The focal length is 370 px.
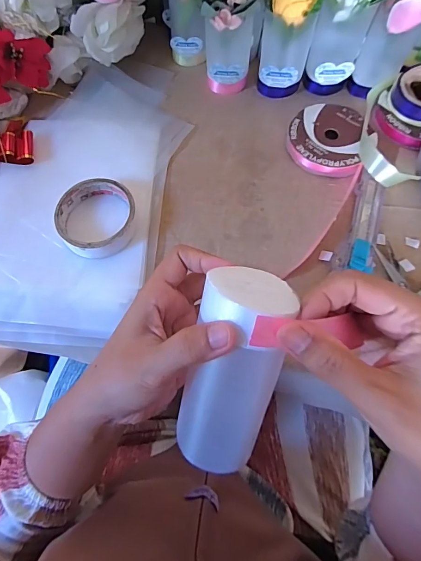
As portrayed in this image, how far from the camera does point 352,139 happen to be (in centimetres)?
43.3

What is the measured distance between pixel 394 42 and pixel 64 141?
16.19 inches

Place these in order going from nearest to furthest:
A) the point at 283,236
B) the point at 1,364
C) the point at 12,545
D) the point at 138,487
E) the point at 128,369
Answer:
the point at 128,369
the point at 12,545
the point at 138,487
the point at 283,236
the point at 1,364

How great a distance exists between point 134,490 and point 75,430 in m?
0.14

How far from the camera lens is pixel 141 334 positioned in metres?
0.24

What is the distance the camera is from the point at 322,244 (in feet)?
1.34

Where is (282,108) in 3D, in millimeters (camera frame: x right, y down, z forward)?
(92, -231, 475)

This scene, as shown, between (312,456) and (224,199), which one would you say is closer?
(224,199)

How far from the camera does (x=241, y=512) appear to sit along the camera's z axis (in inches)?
15.14

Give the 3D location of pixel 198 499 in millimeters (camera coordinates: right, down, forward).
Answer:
(-16, 183, 361)

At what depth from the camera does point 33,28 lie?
39.4 centimetres

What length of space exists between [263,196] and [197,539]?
317 millimetres

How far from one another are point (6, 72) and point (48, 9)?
0.10m

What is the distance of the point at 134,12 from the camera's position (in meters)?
0.41

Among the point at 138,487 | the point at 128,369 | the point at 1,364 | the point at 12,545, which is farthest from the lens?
the point at 1,364

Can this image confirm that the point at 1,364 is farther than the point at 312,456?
Yes

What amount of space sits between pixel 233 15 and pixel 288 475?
50.1 centimetres

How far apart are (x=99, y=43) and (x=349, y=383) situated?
0.45m

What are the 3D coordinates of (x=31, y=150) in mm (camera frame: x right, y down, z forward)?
(-222, -162, 410)

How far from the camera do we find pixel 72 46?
0.42 m

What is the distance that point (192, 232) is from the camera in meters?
0.40

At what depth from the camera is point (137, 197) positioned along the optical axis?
40.5cm
